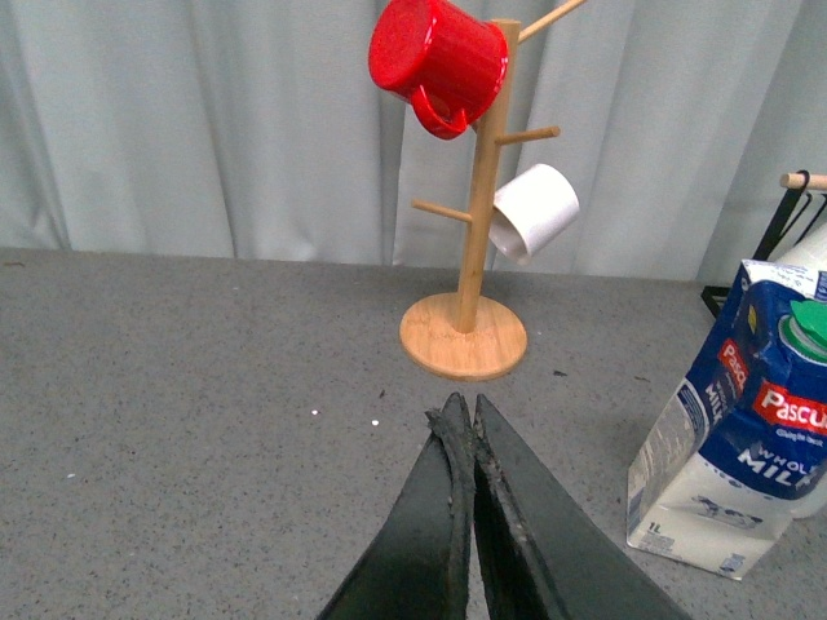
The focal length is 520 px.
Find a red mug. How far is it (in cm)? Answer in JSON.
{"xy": [437, 57], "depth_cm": 32.2}
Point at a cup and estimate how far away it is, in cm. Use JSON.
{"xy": [535, 207], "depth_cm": 45.0}
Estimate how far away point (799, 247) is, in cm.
48.2
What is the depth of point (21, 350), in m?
0.491
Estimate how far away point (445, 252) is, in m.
0.638
